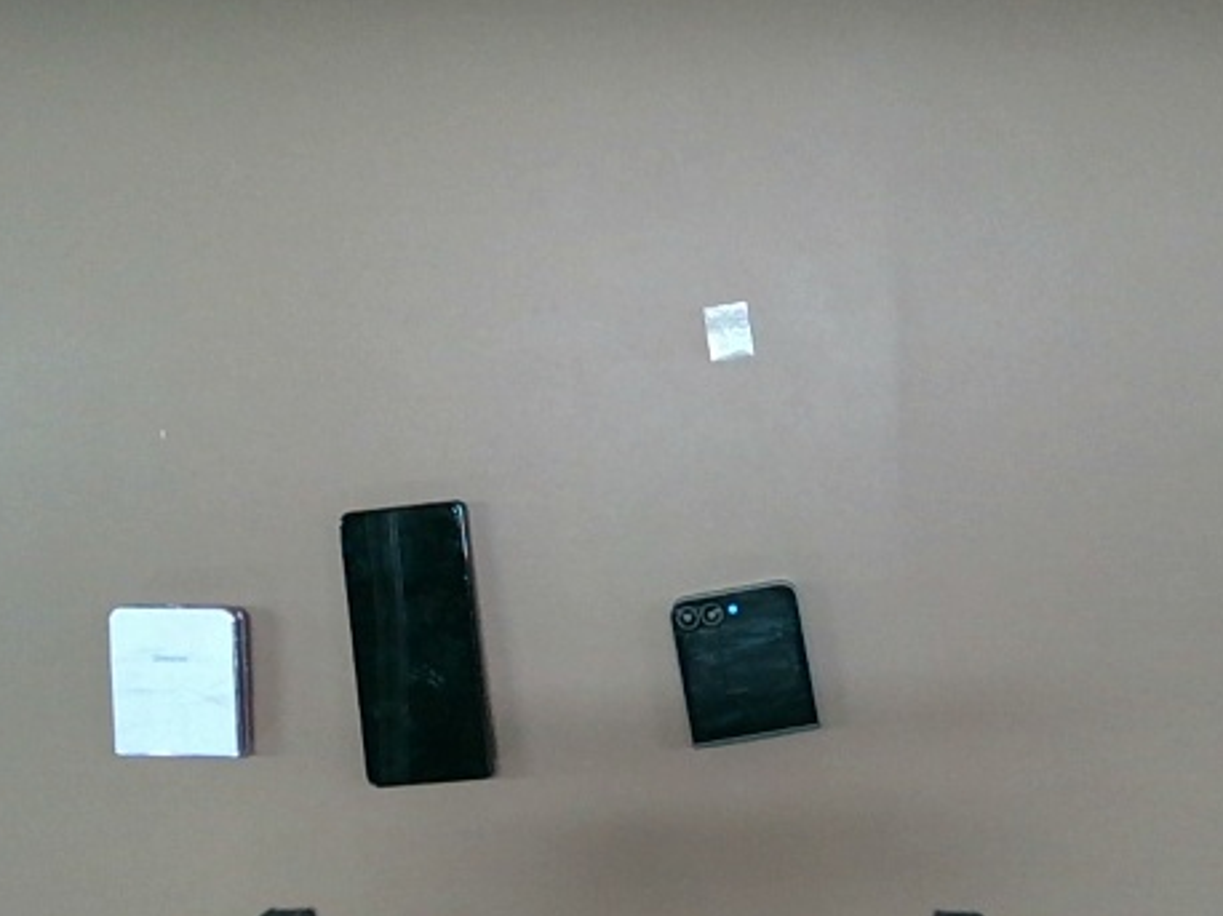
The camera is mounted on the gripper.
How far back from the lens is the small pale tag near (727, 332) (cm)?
The small pale tag near (727, 332) sits about 56.6 centimeters away.
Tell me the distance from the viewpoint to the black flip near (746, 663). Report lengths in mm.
About 578 millimeters from the camera.
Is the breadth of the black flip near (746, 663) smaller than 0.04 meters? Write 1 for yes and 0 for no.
0
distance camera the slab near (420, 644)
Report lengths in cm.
The depth is 58.3 centimeters.
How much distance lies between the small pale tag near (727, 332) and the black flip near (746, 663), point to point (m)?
Best guess: 0.183 meters.
